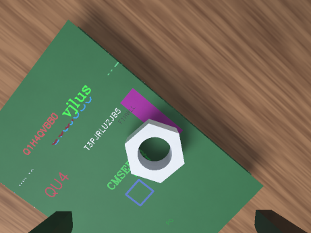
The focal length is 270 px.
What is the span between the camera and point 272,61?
0.747 ft

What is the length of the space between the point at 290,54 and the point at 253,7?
49mm

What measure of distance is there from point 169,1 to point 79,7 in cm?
7.2

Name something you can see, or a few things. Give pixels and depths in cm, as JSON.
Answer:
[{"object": "book", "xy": [88, 165], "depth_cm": 21.0}, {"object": "nut", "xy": [156, 167], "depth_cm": 19.6}]

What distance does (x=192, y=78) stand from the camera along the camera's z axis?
0.229 m

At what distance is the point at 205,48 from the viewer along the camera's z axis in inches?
8.87

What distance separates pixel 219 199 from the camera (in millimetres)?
216

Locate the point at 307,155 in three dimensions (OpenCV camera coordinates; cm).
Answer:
(13.6, 3.5, 24.1)

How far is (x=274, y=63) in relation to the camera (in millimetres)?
228

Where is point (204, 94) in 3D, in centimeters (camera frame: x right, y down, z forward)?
(4.2, -1.9, 23.1)

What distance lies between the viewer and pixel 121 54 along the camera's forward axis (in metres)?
0.225

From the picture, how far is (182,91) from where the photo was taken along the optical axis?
230 mm

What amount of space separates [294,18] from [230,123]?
0.321 ft

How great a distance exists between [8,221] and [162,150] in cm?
16.3

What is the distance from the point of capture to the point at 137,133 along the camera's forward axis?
186 mm
